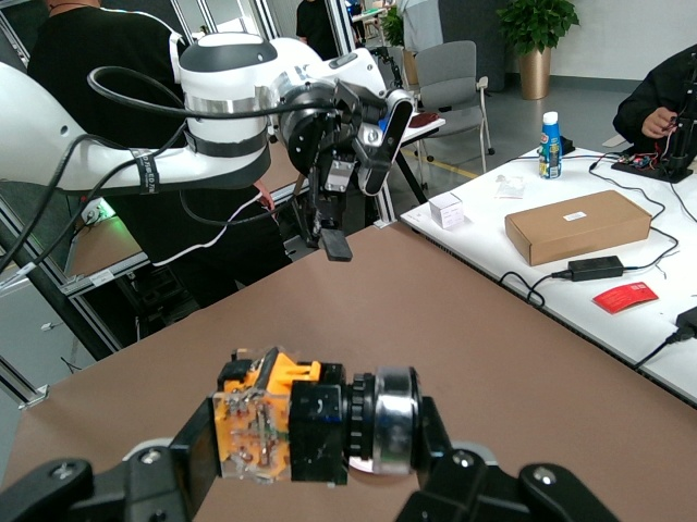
Tell me the distance from the camera to the surface at 85,33. Report lengths in cm. Return JSON.
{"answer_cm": 100.6}

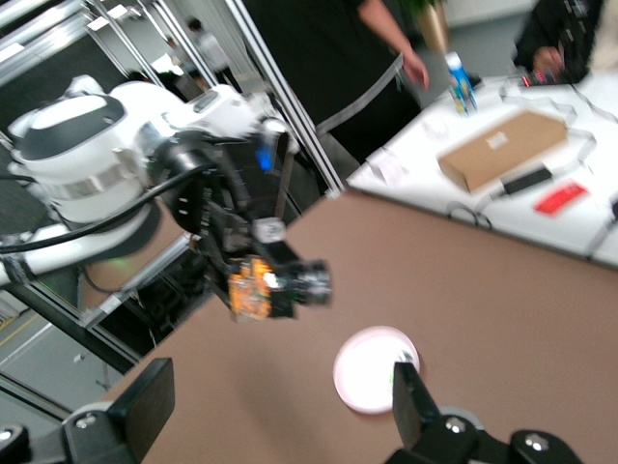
Tell me the distance from the camera to the surface at 539,361. Report lengths in cm. Return JSON.
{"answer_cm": 64.1}

